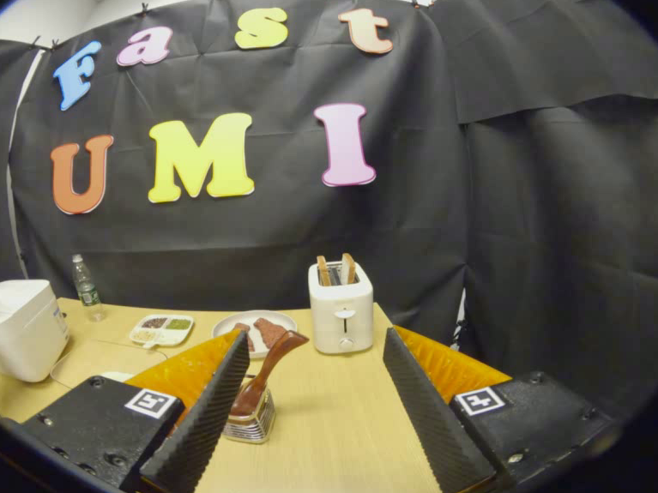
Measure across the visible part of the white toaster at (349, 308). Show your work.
Physical size ≈ 11.9 cm
Endpoints: (311, 309), (371, 308)
Size in pixels = √((371 - 311)² + (309 - 308)²) = 60 px
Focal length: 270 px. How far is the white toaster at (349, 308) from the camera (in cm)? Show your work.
Distance from the camera = focal length · physical size / size in pixels = 270 · 11.9 / 60 = 53.5 cm
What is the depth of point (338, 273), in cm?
64.3
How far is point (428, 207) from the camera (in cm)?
89.0
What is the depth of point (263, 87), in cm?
82.4
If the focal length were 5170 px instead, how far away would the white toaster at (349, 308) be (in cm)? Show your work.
Distance from the camera = focal length · physical size / size in pixels = 5170 · 11.9 / 60 = 1025.4 cm
